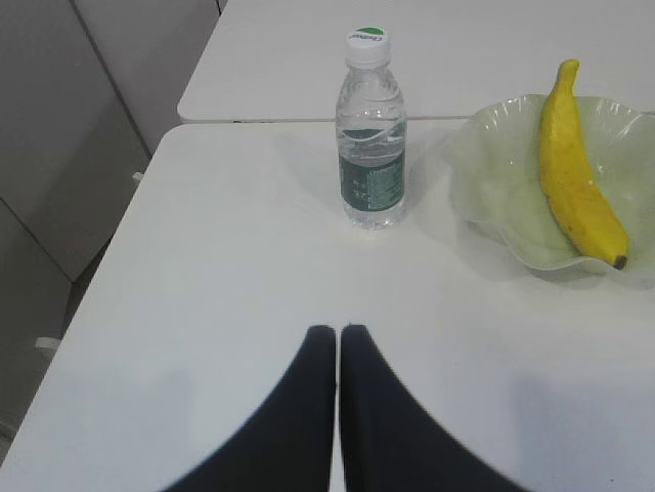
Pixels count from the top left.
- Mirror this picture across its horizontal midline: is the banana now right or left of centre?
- right
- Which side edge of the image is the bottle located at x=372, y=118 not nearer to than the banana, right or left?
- right
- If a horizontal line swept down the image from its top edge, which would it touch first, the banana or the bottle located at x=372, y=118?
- the bottle
